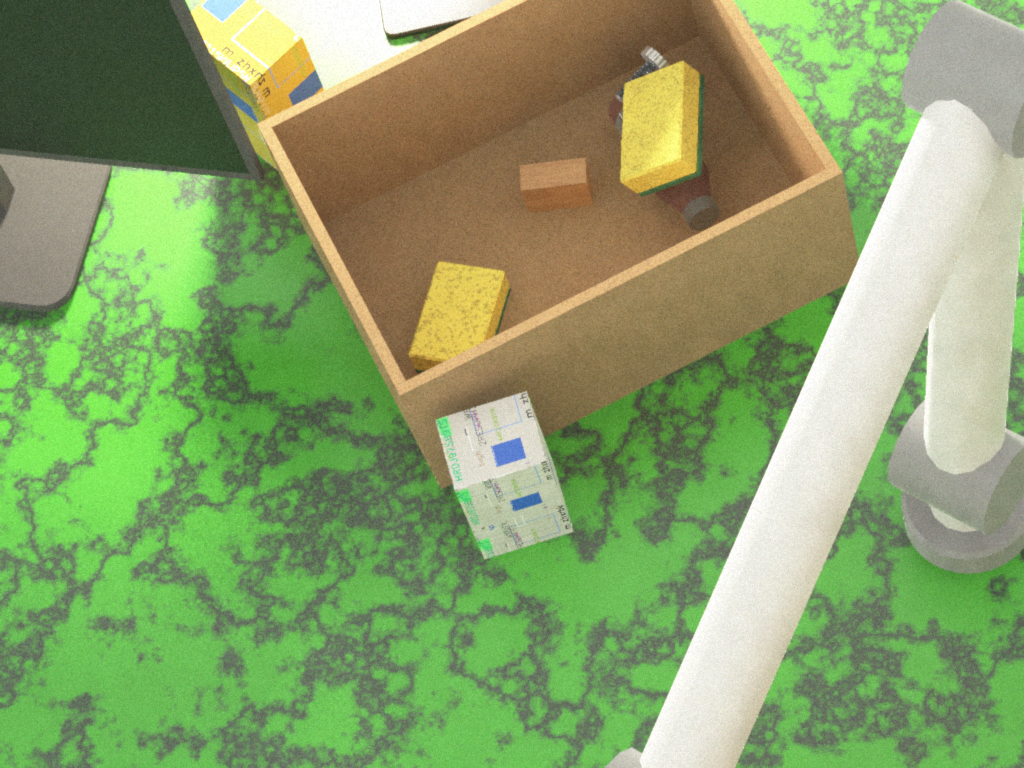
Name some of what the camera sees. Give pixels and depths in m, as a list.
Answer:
- block [556,185]: 3.040 m
- box [504,475]: 2.815 m

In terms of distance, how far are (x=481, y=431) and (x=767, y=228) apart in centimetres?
28.6

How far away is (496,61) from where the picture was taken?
3030 mm

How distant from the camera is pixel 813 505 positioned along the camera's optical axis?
7.872ft

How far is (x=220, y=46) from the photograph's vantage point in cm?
302.4

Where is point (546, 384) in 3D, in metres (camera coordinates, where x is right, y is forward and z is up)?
(0.028, 2.906, 0.000)

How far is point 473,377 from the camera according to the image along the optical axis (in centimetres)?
284.7

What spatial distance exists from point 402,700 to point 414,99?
1.712 ft

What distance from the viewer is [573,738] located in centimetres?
283.9

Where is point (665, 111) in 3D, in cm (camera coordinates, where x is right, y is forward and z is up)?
(13.0, 298.2, 23.1)

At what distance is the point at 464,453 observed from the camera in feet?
9.283

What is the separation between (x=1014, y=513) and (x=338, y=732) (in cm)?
57.6

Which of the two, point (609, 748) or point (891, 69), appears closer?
point (609, 748)

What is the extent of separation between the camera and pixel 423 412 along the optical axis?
285.7 centimetres

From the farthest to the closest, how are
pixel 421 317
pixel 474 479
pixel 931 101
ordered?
1. pixel 421 317
2. pixel 474 479
3. pixel 931 101

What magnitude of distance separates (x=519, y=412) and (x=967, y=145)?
22.19 inches

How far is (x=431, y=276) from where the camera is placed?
3.064 metres
